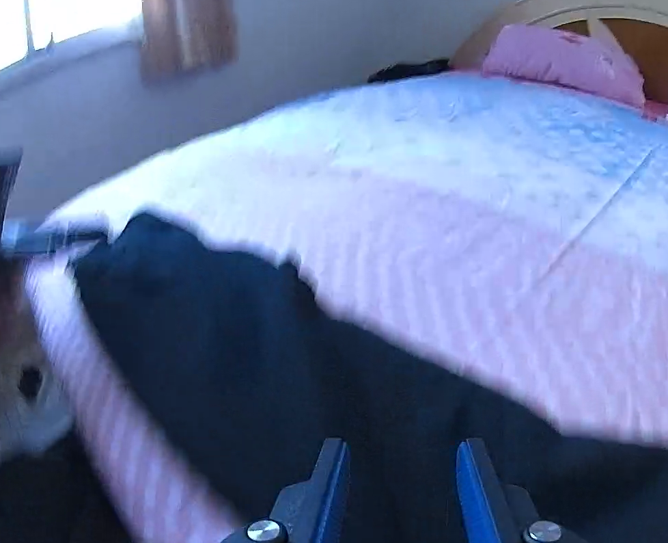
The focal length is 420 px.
The spot at pixel (377,47) lies at roughly 210 centimetres from the camera.
Measured from the camera, the spot at pixel (532,182) is 49 centimetres away.
The spot at pixel (265,31) lies at roughly 159 centimetres from the camera.
Comparing the spot at pixel (330,325) with the spot at pixel (285,434), the object at greater depth is the spot at pixel (330,325).
The nearer to the camera, of the spot at pixel (521,179) and the spot at pixel (324,431), is the spot at pixel (324,431).
In the real scene, the spot at pixel (521,179) and the spot at pixel (265,31) are separated by 153 centimetres, point to point.
